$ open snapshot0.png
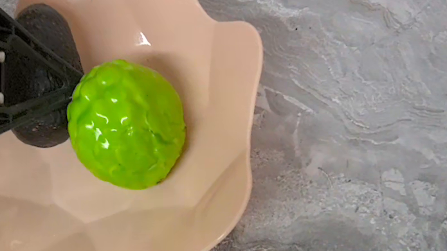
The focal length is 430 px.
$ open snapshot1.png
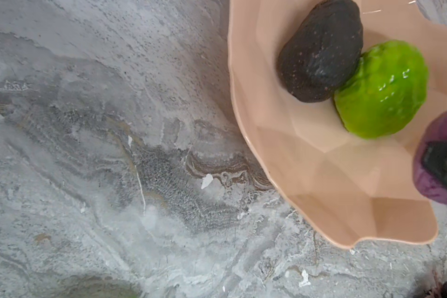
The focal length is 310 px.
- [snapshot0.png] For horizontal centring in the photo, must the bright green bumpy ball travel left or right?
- right
